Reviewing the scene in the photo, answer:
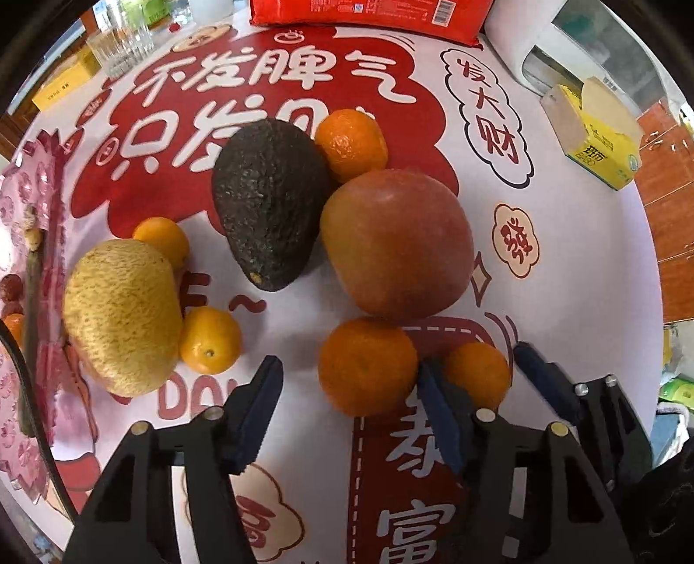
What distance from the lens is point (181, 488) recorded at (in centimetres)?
10.7

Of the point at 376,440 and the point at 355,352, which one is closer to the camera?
the point at 355,352

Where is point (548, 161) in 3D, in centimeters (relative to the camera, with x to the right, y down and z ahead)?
(20.7, -12.7, 19.8)

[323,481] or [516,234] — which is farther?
[516,234]

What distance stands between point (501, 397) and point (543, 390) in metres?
0.028

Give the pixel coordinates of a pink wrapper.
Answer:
(53, 289)

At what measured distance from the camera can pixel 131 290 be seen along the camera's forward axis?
7.3 centimetres

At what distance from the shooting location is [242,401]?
8.0 centimetres

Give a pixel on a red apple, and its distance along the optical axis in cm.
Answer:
[398,242], 9.0 cm

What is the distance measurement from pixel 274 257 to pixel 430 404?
0.087 m

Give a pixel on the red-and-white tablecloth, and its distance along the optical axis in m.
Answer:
(296, 330), 0.138 m

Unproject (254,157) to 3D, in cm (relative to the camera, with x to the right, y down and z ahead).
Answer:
(-3.9, -5.2, 9.9)

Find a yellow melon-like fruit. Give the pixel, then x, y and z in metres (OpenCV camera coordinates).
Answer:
(123, 317), at (-0.077, 0.011, 0.068)

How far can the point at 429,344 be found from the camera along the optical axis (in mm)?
146

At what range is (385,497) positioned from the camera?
123 mm

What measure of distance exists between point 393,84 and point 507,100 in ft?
0.478

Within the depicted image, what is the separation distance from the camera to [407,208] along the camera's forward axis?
0.091 meters

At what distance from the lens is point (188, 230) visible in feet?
0.464

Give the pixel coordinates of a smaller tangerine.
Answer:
(477, 373)

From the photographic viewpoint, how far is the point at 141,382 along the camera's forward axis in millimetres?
78

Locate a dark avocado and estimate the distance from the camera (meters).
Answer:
(269, 203), 0.102 meters

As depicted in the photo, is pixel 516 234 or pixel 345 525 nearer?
pixel 345 525

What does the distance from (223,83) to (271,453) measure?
0.920 feet
